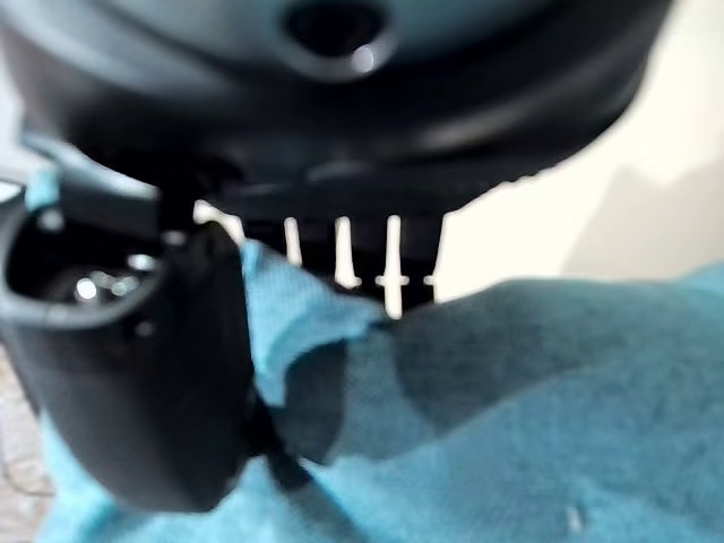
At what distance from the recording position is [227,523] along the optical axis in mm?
92

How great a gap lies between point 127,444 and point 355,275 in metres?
0.080

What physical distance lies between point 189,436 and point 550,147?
87 millimetres

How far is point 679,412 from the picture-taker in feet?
0.264

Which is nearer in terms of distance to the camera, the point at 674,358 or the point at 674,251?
the point at 674,358

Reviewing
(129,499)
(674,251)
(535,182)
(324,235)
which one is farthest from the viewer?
(535,182)

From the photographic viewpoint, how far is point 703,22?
262 millimetres

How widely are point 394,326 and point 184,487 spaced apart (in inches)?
2.42

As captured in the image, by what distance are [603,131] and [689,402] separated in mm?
69

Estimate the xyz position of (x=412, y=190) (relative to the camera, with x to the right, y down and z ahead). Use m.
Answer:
(0.011, -0.019, 0.071)

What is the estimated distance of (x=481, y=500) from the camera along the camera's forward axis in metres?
0.078

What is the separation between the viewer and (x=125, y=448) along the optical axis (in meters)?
0.063

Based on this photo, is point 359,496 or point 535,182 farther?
point 535,182

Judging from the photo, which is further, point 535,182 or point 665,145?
point 535,182

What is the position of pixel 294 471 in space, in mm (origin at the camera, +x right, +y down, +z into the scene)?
(-17, 48, 87)

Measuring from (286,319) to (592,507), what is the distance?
0.285 feet

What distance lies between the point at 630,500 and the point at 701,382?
0.035 m

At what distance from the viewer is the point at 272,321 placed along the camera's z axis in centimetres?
10.0

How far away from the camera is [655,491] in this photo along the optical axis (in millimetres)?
75

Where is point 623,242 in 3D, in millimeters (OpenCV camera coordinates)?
(231, -35, 299)

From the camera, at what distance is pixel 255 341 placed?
100mm

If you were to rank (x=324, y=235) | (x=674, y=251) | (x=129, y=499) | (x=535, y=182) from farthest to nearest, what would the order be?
(x=535, y=182) > (x=674, y=251) > (x=324, y=235) > (x=129, y=499)

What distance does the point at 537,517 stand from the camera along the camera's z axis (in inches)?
3.05
